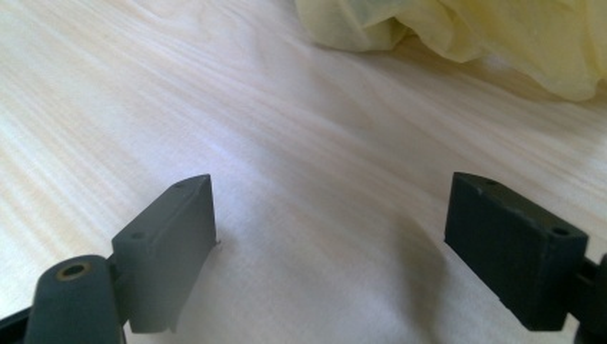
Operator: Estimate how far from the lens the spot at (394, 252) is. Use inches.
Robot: 4.3
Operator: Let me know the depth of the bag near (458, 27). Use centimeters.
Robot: 14.3
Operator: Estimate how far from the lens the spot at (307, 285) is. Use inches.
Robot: 4.0
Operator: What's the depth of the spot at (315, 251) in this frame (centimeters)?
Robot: 10.7
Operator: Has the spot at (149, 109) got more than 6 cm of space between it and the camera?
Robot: yep
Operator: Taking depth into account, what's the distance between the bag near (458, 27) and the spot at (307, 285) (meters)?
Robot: 0.133
